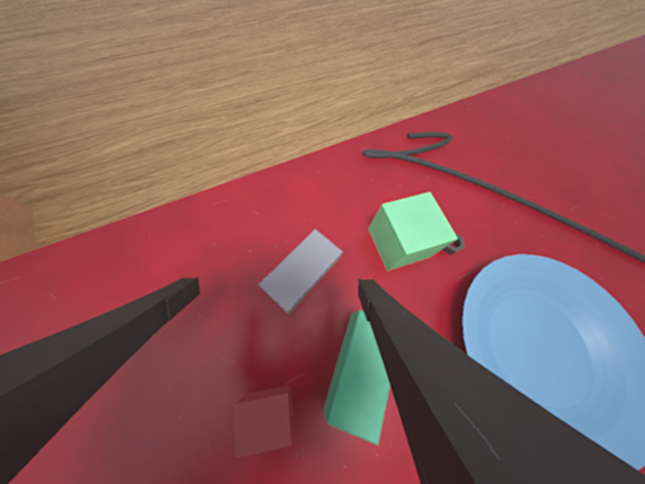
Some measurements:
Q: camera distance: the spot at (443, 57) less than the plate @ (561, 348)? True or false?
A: False
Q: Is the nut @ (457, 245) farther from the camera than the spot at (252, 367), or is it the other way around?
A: Farther: the nut @ (457, 245)
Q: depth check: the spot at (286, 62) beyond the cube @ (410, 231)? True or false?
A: True
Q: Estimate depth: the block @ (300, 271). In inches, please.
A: The camera is 7.7 in from the block @ (300, 271).
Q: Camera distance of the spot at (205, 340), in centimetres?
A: It's roughly 18.7 cm from the lens.
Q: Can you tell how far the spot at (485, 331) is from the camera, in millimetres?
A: That's 199 mm.
